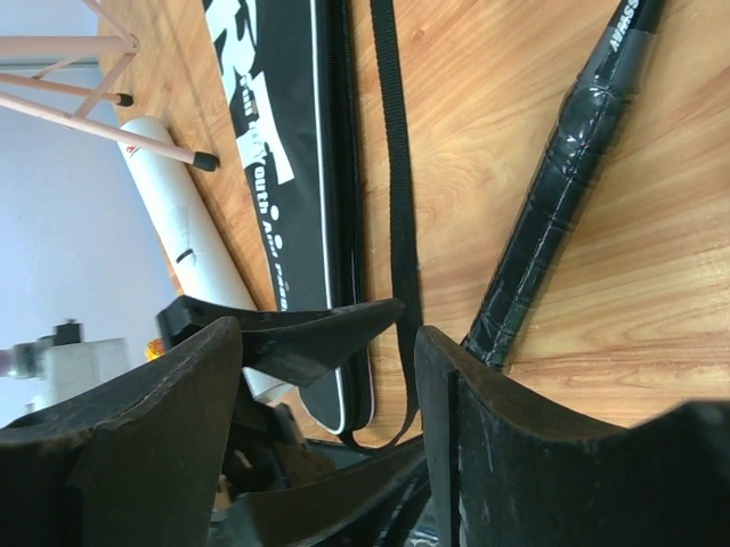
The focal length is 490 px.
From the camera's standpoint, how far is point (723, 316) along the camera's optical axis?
0.195m

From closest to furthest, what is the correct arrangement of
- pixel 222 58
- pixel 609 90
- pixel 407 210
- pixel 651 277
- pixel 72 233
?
1. pixel 609 90
2. pixel 651 277
3. pixel 407 210
4. pixel 222 58
5. pixel 72 233

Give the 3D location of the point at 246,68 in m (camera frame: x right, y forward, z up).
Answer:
(-0.095, 0.388, 0.165)

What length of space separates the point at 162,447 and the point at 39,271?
0.841 m

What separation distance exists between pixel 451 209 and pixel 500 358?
0.090 meters

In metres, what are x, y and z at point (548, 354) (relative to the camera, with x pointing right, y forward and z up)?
(0.097, 0.265, -0.044)

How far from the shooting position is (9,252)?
0.751 m

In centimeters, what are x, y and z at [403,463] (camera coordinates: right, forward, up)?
(1.5, 19.9, -7.7)

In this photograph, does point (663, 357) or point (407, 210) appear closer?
point (663, 357)

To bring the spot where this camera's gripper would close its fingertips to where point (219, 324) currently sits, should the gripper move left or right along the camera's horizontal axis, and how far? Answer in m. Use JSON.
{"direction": "left", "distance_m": 0.028}

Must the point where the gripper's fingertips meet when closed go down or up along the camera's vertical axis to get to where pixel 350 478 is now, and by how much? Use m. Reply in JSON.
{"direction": "down", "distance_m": 0.062}

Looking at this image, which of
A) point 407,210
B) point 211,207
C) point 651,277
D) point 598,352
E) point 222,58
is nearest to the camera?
point 651,277

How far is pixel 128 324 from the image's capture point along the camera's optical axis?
82.0 cm

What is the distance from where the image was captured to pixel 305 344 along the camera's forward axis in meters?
0.255

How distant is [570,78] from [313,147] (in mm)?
177

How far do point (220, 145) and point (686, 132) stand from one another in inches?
17.58

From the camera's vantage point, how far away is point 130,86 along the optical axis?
2.391 ft

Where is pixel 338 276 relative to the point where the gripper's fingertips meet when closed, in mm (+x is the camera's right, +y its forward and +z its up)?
(-8, 211, 15)

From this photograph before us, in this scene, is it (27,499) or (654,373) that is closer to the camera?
(27,499)

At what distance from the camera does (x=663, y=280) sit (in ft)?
0.686

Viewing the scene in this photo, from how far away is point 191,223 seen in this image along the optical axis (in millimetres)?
560

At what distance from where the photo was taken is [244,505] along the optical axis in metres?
0.159

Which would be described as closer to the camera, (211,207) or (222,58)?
(222,58)

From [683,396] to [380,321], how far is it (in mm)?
143

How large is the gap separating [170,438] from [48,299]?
82.7cm

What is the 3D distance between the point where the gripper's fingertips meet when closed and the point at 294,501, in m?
0.067

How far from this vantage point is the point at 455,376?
96mm
